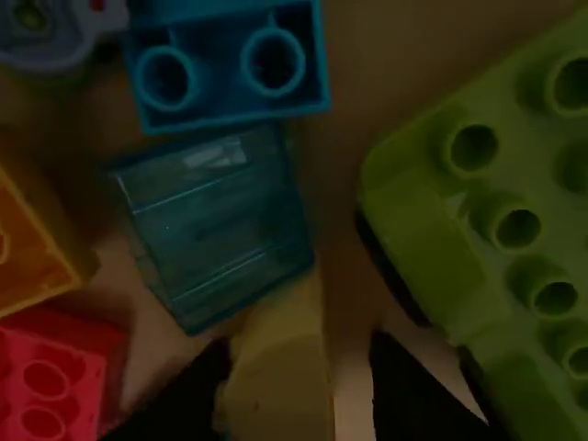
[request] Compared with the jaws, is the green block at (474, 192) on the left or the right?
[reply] right
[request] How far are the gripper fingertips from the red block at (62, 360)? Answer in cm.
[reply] 6.1 centimeters
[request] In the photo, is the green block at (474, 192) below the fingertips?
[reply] no
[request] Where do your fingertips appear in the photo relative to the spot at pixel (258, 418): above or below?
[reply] above
